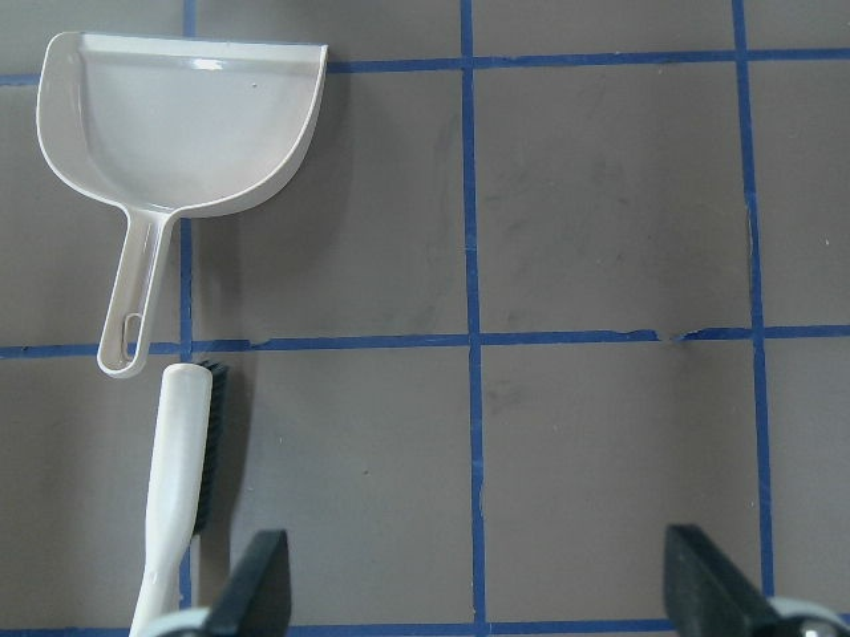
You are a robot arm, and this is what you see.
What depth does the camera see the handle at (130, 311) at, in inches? 18.0 inches
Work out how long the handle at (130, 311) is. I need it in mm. 127 millimeters
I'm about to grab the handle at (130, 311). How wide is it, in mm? 32 millimeters
